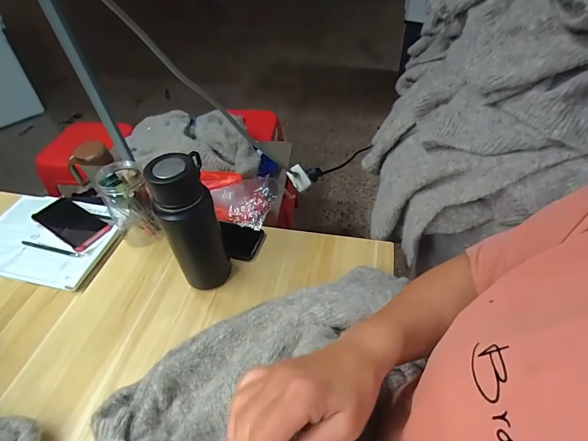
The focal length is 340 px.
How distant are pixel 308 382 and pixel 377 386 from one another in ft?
0.181

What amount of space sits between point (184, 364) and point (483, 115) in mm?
573

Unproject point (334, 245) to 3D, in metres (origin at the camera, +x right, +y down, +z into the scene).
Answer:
(0.080, 0.049, 0.667)

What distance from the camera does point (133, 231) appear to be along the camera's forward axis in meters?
0.682

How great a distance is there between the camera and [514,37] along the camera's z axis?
0.478 m

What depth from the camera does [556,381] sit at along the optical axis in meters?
0.177

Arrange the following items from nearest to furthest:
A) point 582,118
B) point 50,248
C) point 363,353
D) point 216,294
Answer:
point 363,353, point 582,118, point 216,294, point 50,248

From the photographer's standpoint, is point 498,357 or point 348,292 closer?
point 498,357

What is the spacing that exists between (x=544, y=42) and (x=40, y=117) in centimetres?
281.0

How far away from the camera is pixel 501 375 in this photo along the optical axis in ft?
0.653

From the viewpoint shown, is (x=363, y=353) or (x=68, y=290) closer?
(x=363, y=353)

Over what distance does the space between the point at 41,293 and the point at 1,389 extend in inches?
6.36

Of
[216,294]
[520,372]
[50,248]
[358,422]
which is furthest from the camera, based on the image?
[50,248]

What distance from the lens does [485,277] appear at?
0.991 ft

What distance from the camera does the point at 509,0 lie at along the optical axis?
50.8 centimetres

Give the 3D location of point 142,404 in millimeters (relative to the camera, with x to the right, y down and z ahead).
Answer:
(-188, 228, 420)

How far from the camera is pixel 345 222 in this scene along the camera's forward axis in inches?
62.51

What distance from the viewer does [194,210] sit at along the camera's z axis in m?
0.487

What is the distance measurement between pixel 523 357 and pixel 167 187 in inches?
16.10

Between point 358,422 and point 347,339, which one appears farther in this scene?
point 347,339

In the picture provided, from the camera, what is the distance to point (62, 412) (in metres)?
0.477

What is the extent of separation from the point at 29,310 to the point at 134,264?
18.1 cm

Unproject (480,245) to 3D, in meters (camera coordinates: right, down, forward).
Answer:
(0.187, 0.025, 0.339)
